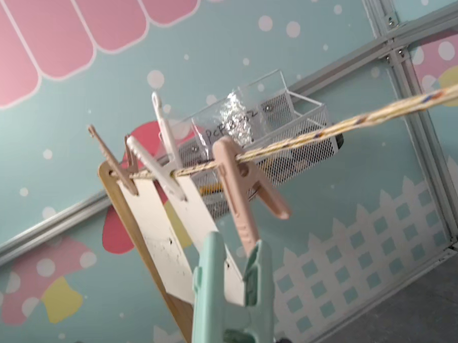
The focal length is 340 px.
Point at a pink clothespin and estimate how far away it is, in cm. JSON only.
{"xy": [243, 177], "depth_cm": 18.2}
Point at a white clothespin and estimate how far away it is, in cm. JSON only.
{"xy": [162, 171], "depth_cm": 25.4}
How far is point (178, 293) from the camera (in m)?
0.411
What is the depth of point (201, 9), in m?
0.627
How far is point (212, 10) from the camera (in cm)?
63.1
